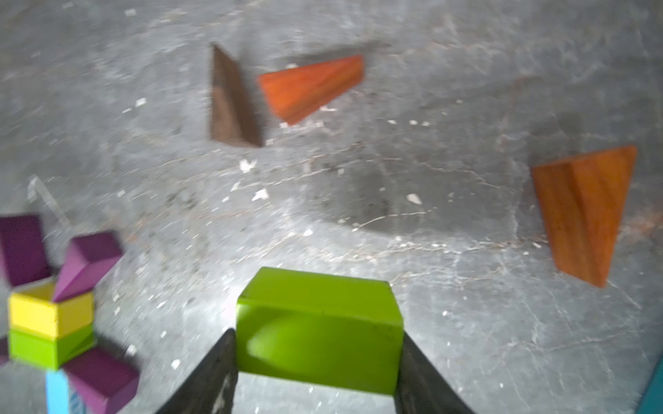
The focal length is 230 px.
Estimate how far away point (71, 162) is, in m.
0.222
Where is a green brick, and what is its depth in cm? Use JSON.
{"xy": [321, 325], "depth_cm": 8.6}
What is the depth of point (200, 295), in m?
0.199
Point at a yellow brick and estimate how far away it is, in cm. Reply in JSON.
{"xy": [49, 319], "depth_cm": 20.2}
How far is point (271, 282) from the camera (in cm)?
10.2
